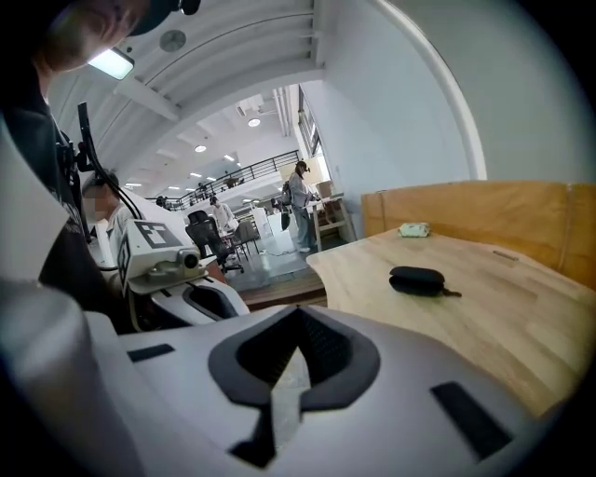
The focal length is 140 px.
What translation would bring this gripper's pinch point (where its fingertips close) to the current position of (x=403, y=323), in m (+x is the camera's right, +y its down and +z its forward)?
(0.262, 0.156, 0.147)

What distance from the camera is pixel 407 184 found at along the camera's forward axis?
0.795 m

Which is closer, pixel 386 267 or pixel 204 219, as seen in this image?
pixel 386 267

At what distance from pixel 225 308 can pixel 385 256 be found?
657 millimetres

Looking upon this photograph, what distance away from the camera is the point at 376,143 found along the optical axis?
3.159ft

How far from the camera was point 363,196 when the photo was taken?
1365mm

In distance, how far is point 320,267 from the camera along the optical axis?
0.674 metres

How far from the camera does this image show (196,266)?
15.5 cm

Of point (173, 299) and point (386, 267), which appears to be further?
point (386, 267)

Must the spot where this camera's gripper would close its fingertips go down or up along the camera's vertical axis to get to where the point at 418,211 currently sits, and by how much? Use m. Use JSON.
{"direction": "up", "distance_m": 0.206}

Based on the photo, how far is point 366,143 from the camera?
1.113m

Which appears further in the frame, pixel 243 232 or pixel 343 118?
pixel 243 232

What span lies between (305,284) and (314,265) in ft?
2.816

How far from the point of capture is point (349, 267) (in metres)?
0.593

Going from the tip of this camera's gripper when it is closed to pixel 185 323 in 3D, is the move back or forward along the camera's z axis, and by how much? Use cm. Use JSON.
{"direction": "back", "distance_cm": 2.3}

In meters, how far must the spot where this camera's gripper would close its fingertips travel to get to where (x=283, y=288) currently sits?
1.538

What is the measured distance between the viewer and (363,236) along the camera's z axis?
1564 millimetres

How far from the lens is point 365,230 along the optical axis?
57.95 inches

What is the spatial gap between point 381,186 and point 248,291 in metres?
1.872

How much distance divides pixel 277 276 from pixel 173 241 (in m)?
1.718

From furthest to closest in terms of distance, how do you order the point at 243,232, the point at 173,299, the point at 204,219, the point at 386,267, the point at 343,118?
the point at 243,232
the point at 204,219
the point at 343,118
the point at 386,267
the point at 173,299

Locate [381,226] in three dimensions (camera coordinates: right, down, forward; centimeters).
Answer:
(77.1, -8.7, 116.6)

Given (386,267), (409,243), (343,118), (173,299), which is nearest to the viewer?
(173,299)

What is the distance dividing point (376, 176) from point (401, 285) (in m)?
1.141

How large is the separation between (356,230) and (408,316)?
1.459 meters

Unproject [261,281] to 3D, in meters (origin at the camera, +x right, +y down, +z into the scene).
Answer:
(-0.465, 0.593, 1.750)

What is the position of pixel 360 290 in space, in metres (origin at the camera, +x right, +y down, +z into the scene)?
(0.216, 0.182, 0.432)
